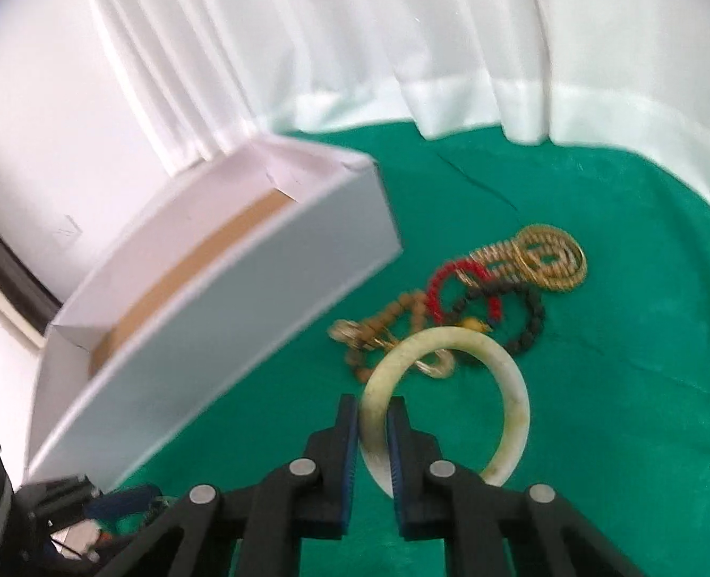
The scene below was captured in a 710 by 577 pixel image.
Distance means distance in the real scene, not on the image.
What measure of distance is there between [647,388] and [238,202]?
1.771 feet

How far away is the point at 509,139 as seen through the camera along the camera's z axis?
399 mm

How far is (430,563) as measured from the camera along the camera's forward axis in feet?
0.432

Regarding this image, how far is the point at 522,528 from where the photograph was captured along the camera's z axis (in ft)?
0.182

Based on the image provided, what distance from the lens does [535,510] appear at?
5.5 centimetres

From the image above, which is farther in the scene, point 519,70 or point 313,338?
point 519,70

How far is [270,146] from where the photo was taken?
43.0cm

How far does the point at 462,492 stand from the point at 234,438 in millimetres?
222

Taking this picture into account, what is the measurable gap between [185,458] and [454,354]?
0.797ft

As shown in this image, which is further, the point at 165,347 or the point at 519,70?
the point at 519,70

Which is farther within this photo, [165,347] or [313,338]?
[313,338]

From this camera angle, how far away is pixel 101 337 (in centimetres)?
42.5

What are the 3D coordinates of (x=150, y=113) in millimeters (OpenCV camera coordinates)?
(-683, -598, 835)

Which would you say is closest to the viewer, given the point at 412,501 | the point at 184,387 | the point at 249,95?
the point at 412,501

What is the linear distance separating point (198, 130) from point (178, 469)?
0.935 metres

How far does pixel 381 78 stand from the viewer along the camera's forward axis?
0.503 meters

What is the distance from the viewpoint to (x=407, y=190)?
1.262ft

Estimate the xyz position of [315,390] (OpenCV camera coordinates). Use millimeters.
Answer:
(-30, 77, 241)

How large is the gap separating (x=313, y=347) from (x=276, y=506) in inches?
8.34

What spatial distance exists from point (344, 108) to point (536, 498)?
663 mm

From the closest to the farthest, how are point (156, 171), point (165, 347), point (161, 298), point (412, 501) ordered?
point (412, 501) → point (165, 347) → point (161, 298) → point (156, 171)

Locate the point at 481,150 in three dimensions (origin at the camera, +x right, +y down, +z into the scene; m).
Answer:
(0.169, -0.192, 0.399)

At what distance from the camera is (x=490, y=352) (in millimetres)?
128
